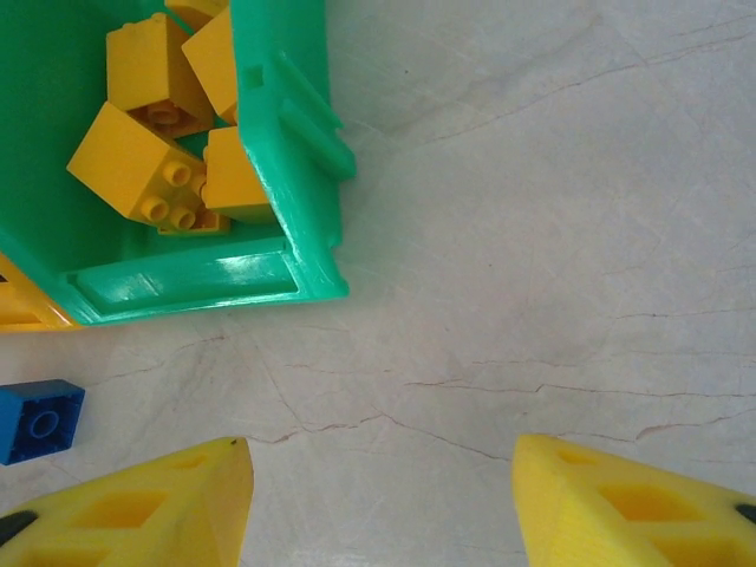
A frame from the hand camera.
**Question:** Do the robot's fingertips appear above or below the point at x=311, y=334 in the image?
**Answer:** The robot's fingertips appear below the point at x=311, y=334 in the image.

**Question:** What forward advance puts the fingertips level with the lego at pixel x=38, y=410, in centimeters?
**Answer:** 10.0 centimeters in the pointing direction.

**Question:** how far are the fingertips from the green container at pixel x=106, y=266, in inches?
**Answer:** About 5.4 inches from the green container at pixel x=106, y=266.

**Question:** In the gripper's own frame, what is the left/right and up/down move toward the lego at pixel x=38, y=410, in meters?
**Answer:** To center the lego at pixel x=38, y=410 on the tool axis, the gripper moves 0.160 meters left and 0.076 meters down.

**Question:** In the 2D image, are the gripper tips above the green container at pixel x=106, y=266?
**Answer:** No.

